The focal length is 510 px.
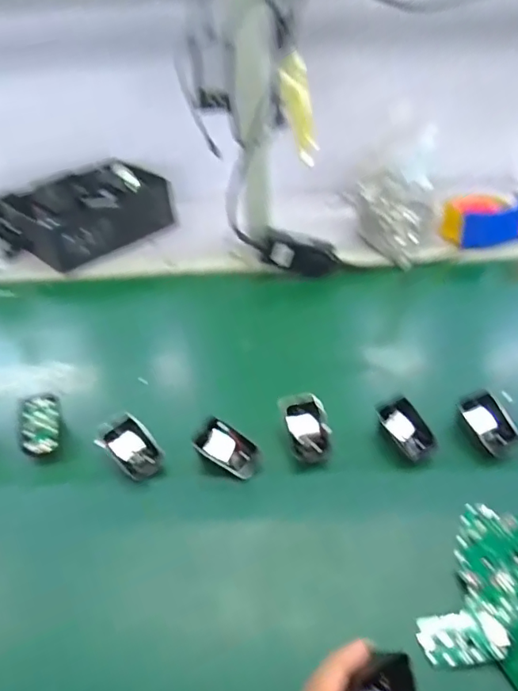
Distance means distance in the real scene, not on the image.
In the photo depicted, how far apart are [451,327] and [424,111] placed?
0.459 metres

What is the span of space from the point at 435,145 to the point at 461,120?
73 millimetres

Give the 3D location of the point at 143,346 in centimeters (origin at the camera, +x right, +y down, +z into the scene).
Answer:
(-24.4, 0.3, 108.7)

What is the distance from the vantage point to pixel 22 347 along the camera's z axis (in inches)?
38.95

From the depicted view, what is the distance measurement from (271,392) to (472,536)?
0.582 meters

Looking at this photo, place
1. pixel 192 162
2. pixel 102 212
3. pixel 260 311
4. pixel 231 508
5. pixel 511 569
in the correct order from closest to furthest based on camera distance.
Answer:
pixel 511 569 < pixel 231 508 < pixel 102 212 < pixel 260 311 < pixel 192 162

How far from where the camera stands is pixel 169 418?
1100 mm

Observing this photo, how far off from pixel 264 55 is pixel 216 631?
673 millimetres

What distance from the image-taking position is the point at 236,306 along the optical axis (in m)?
1.023

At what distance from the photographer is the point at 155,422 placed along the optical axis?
109.6 centimetres

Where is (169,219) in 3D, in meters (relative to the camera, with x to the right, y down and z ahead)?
(-0.165, -0.234, 0.951)

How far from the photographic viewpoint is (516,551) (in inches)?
18.40

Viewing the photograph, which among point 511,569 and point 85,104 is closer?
point 511,569

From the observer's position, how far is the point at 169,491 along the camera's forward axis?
54.8 centimetres

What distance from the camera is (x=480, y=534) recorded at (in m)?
0.485

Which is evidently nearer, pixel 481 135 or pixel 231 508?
pixel 231 508

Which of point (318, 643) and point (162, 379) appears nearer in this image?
point (318, 643)

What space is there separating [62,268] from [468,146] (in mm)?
846

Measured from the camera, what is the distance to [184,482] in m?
0.554

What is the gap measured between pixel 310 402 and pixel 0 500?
0.392 meters

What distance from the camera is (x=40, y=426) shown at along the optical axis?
59.4 cm

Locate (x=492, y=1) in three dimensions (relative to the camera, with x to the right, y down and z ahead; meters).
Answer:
(0.420, -0.620, 0.926)

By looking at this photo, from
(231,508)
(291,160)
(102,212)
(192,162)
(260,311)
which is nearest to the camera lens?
(231,508)
